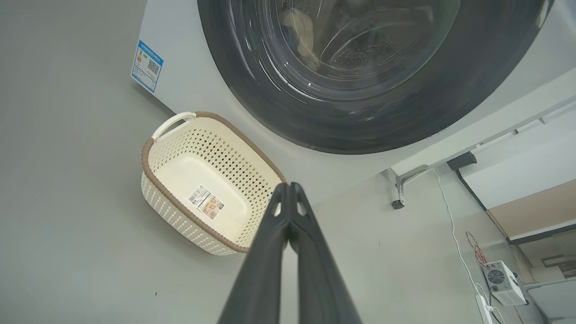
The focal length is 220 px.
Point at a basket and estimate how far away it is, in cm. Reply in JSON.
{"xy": [210, 178], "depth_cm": 56.7}
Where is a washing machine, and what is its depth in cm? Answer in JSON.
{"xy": [347, 80], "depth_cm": 42.6}
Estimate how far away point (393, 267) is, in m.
0.904
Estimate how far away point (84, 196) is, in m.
0.390
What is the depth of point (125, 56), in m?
0.596
